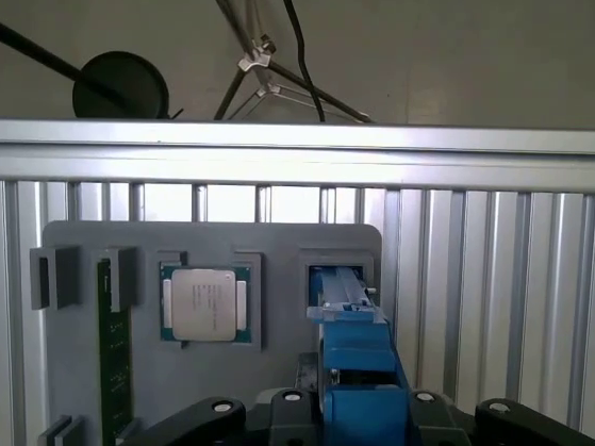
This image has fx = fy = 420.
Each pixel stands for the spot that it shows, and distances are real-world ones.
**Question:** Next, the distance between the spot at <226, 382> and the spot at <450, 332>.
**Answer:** The distance separating the spot at <226, 382> and the spot at <450, 332> is roughly 14.1 cm.

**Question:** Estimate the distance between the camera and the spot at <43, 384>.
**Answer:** The z-distance from the camera to the spot at <43, 384> is 26.4 cm.

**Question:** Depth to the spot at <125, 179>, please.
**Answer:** The distance between the lens and the spot at <125, 179> is 26.2 cm.

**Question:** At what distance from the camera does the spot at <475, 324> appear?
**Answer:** Relative to the camera, the spot at <475, 324> sits at a depth of 25.4 cm.

